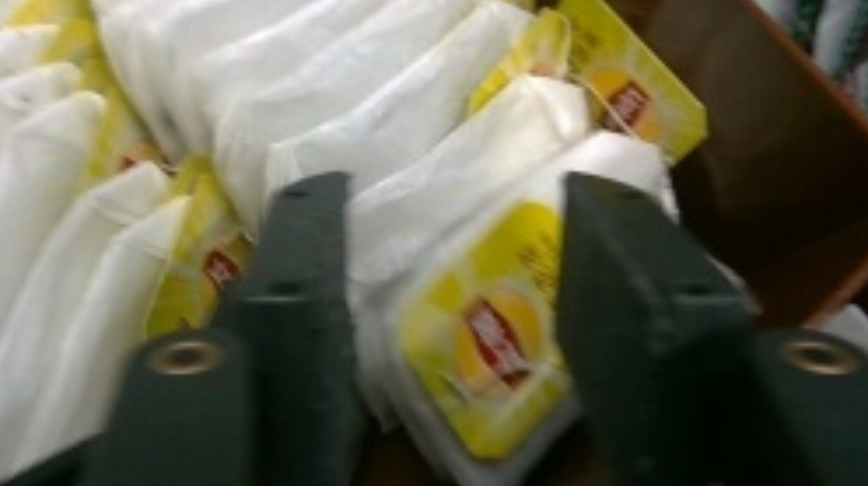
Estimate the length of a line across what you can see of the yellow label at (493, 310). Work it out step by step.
True size ~ 2.4 cm
Edge pixels: (451, 263), (565, 391)
Apparent size = sqrt((565 - 451)**2 + (391 - 263)**2) = 171 px
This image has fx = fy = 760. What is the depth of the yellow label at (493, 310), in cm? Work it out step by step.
Depth = focal length * true size / apparent size = 760 * 2.4 / 171 = 10.7 cm
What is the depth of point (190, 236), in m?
0.103
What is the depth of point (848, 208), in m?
0.102
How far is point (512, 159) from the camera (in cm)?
11.0
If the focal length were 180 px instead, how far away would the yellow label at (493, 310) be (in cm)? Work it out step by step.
Depth = focal length * true size / apparent size = 180 * 2.4 / 171 = 2.5 cm
